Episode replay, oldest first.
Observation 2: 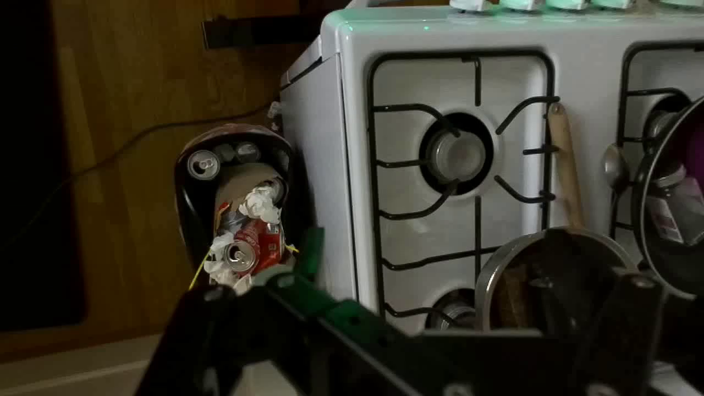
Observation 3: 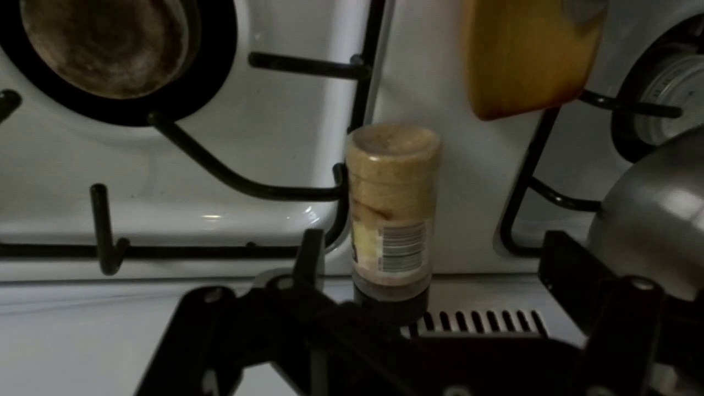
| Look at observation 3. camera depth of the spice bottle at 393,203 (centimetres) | 17.9 |
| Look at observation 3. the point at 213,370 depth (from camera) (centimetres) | 8.4 |
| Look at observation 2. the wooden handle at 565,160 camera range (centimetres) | 49.0 |
